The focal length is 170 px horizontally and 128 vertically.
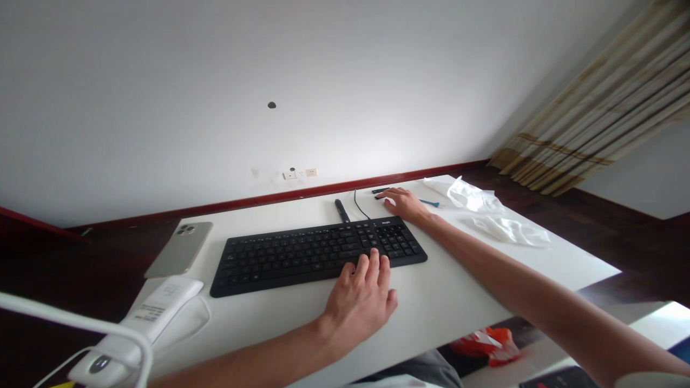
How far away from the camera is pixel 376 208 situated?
0.489 metres

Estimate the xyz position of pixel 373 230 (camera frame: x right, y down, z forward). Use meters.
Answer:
(0.069, 0.116, 0.411)

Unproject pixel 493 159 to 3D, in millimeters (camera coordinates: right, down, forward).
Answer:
(1614, -502, 1911)

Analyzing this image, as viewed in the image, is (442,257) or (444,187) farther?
(444,187)

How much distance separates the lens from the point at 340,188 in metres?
1.656

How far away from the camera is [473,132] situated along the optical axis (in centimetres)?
146.7

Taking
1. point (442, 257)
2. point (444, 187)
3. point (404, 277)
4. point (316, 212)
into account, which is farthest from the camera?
point (444, 187)

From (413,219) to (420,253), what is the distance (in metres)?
0.100

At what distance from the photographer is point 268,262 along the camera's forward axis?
0.335 meters

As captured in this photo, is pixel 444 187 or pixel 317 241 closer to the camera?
pixel 317 241

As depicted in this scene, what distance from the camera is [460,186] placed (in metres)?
0.559

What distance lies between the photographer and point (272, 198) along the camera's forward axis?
1.593 meters

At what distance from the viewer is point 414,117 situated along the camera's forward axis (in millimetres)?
1320

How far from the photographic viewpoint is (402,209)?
1.457 ft

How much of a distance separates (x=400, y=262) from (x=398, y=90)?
152.6 centimetres

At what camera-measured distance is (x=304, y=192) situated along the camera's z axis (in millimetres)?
1673

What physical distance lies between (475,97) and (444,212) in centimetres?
145.9

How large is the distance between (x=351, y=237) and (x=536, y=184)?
226.9 centimetres

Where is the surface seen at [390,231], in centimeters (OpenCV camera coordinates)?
(10.7, 12.0, 40.9)

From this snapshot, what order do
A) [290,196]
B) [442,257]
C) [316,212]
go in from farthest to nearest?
[290,196]
[316,212]
[442,257]

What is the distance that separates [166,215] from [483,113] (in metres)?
2.605

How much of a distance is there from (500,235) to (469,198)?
14.8 centimetres
